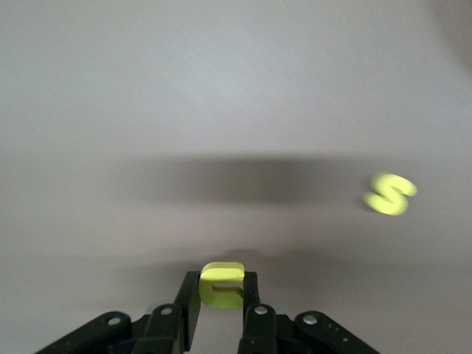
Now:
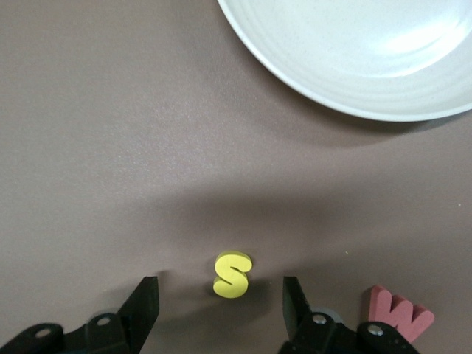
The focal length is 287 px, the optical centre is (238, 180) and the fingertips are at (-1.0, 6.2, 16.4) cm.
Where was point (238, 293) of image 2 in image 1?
[398, 212]
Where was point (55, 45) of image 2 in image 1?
out of view
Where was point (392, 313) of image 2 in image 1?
out of view
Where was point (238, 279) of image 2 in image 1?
[400, 199]
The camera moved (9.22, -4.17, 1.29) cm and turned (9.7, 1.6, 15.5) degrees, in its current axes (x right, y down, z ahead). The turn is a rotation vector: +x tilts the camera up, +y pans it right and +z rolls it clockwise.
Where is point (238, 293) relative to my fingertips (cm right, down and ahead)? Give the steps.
Same point in image 1: (398, 212)
Lens distortion: small
With the camera's turn undone = (398, 212) rotated by (-9.7, -1.6, -15.5) degrees = (400, 217)
Shift in x = 400 - 238 = 162 px
Pixels from centre = 400 - 238 = 162 px
Depth = (focal length × move right - pixels from centre × move ahead) / shift = (287 × 9.22 - 162 × 1.29) / 162 = (2646.14 - 208.98) / 162 = 2437.16 / 162 = 15.0 cm
Right of the camera = (x - centre x) × depth / focal length = (238 - 238) × 15.0 / 287 = 0.0 cm
Down from the camera = (y - centre y) × depth / focal length = (293 - 180) × 15.0 / 287 = 5.9 cm
From the fingertips = (right, down, depth) - fingertips = (0.0, 5.9, 15.0) - (-1.0, 6.2, 16.4) = (1.0, -0.3, -1.4) cm
Between the fingers? yes
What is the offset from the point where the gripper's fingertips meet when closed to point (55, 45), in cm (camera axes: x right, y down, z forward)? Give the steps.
Same point in image 1: out of view, so can't triangulate
Depth by eye ≈ 15.9 cm
Right of the camera ≈ -10.3 cm
Down from the camera ≈ -7.6 cm
From the fingertips = (right, down, depth) - fingertips = (-10.3, -7.6, 15.9) - (-1.0, 6.2, 16.4) = (-9.3, -13.8, -0.5) cm
Between the fingers? no
